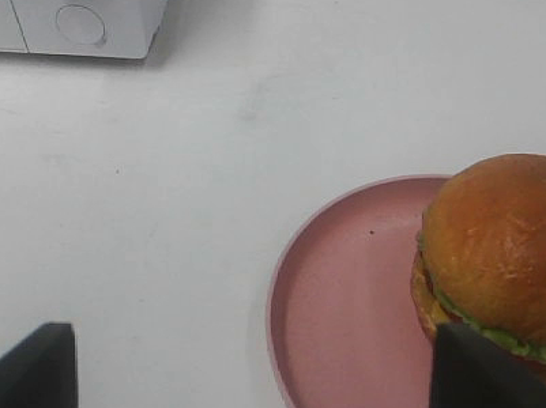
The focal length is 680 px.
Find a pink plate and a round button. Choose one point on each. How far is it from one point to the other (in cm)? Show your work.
Pink plate: at (351, 351), depth ≈ 37.2 cm
Round button: at (79, 22), depth ≈ 49.7 cm
Gap across the image ≈ 27.8 cm
Depth gap = 49.7 - 37.2 = 12.5 cm
Total distance = √(gap across the image² + depth gap²) = √(27.8² + 12.5²) = 30.5 cm
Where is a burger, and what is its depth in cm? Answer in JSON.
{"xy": [533, 259], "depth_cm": 27.8}
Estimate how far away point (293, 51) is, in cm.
54.8
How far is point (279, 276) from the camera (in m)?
0.384
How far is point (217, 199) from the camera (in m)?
0.449
